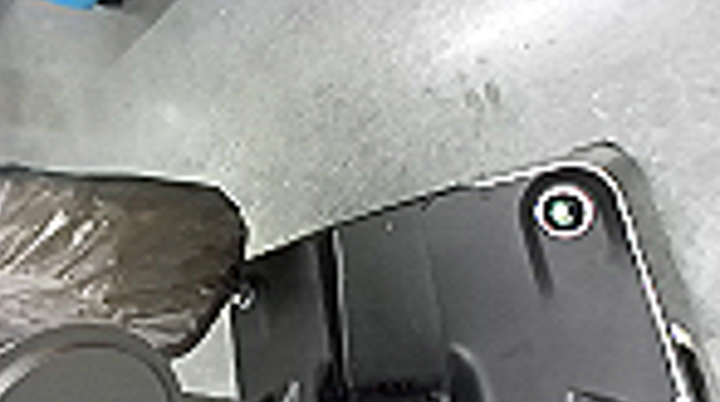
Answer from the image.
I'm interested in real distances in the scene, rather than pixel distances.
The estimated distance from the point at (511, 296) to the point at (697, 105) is 16 inches.
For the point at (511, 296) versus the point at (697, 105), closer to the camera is the point at (511, 296).
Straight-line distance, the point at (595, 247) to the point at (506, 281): 4 inches.
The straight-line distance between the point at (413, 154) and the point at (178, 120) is 32 inches.
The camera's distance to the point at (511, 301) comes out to 19 inches.
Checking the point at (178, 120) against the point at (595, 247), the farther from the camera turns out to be the point at (178, 120).
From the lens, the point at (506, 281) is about 19 inches away.
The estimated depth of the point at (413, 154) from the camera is 34 inches.
